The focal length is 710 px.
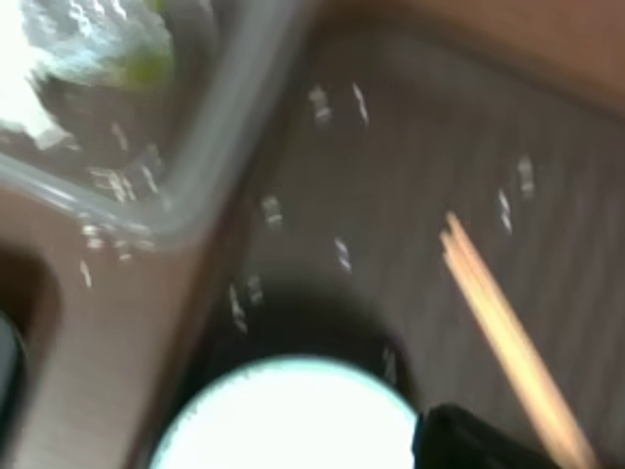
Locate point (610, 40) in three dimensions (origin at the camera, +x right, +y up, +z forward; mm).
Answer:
(143, 96, 376)

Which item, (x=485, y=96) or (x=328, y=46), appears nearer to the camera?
(x=328, y=46)

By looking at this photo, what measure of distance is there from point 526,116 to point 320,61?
0.103 m

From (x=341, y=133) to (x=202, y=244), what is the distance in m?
0.082

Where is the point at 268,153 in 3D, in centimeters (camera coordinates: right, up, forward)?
(-2.1, 3.7, 32.3)

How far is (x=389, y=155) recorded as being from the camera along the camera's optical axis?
1.114ft

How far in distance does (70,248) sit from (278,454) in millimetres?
126

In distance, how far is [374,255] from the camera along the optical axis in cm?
33.8

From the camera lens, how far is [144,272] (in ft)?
1.014

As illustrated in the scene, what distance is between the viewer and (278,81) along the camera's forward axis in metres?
0.324

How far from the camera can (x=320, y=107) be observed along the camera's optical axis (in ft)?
1.081

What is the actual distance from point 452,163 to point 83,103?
0.569 ft

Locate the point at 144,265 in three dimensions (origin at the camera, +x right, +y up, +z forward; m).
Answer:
(-0.075, -0.014, 0.309)

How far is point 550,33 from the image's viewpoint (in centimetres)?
36.6

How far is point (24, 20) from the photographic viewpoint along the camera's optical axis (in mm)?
267

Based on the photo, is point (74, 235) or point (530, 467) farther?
point (74, 235)

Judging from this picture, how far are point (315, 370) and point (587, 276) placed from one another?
0.523 feet

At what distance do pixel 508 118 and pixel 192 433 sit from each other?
208 mm

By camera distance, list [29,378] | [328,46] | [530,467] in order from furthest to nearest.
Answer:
[328,46] → [29,378] → [530,467]

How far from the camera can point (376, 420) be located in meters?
0.294

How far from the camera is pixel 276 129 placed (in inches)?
12.74

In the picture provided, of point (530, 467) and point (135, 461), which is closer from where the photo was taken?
point (530, 467)

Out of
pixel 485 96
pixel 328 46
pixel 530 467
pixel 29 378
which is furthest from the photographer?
pixel 485 96
